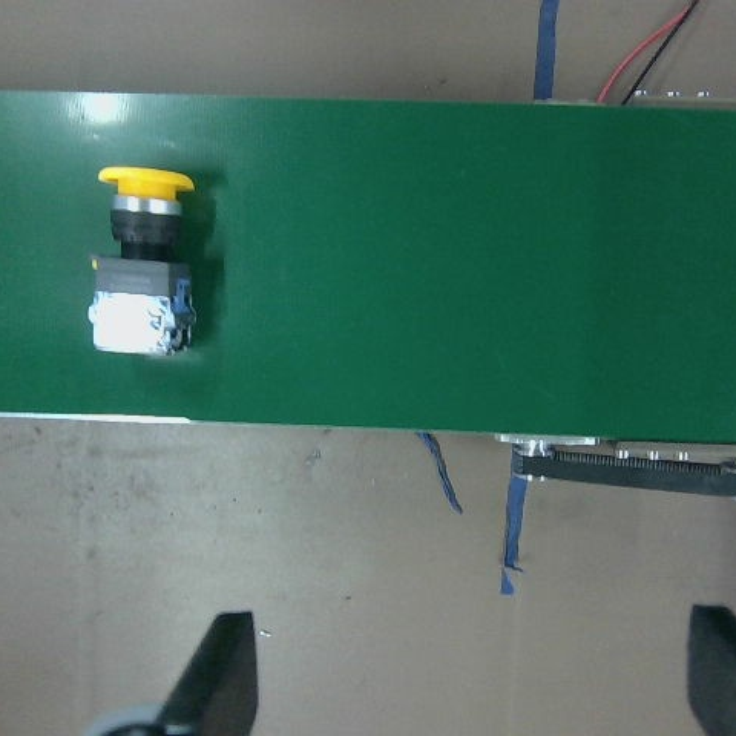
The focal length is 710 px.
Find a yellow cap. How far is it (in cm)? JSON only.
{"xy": [138, 183], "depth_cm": 31.5}
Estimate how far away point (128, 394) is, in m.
0.339
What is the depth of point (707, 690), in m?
0.136
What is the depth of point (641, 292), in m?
0.330
